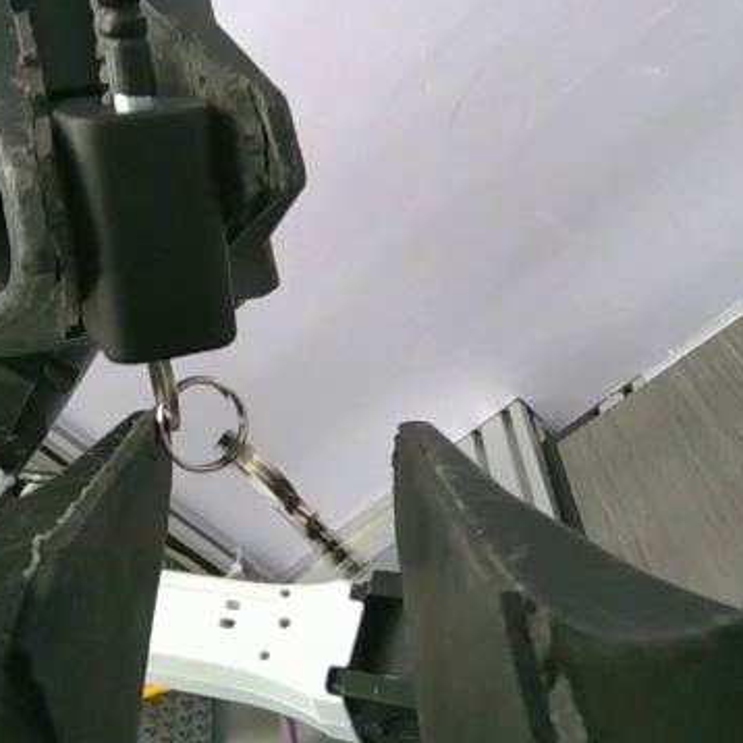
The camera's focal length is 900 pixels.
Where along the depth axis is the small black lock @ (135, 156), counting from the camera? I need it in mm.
102 mm.
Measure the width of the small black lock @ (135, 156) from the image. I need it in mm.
18 mm.
